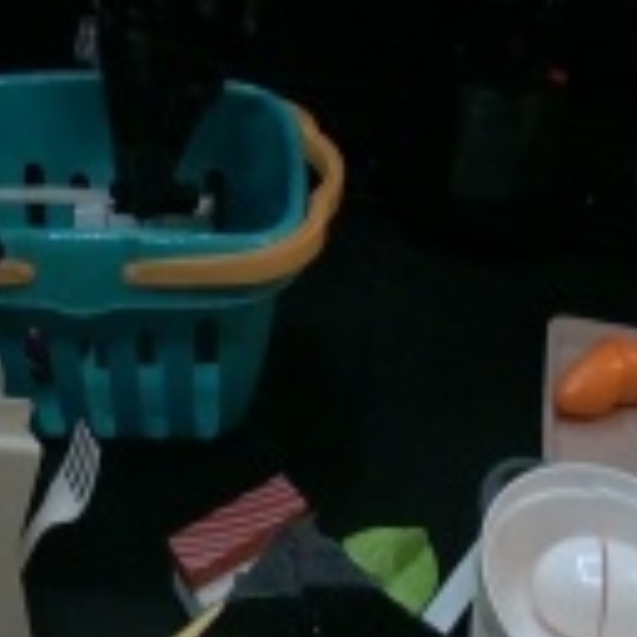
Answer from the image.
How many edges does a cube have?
Twelve edges
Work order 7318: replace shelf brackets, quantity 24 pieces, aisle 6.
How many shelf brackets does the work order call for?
The work order calls for 24 pieces.
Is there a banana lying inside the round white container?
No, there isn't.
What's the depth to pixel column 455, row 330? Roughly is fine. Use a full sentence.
The camera is separated from pixel column 455, row 330 by 25 in.
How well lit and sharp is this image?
The image is dim and rather blurry, with a very dark background.
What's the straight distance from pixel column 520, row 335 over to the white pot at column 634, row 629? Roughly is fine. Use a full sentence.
Measured in 3D, the distance from pixel column 520, row 335 to the white pot at column 634, row 629 is 11 in.
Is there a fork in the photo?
Yes, a white fork is visible on the left side.
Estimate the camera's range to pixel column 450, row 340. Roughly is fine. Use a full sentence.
The distance from the camera to pixel column 450, row 340 comes out to 24 in.
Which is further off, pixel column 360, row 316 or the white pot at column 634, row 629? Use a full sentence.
Ranking pixel column 360, row 316 and the white pot at column 634, row 629 by depth, the farther comes out as pixel column 360, row 316.
